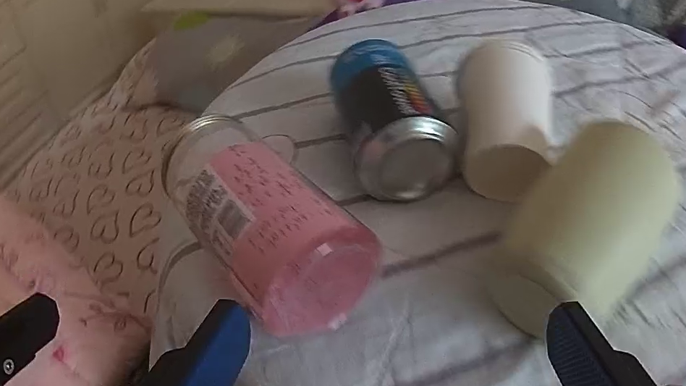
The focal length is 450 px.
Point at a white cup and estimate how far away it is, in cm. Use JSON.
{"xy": [503, 81], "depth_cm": 27.2}
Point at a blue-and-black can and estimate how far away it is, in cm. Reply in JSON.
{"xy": [402, 140], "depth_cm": 24.4}
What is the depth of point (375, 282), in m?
0.236
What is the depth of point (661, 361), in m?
0.185
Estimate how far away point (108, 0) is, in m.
1.526
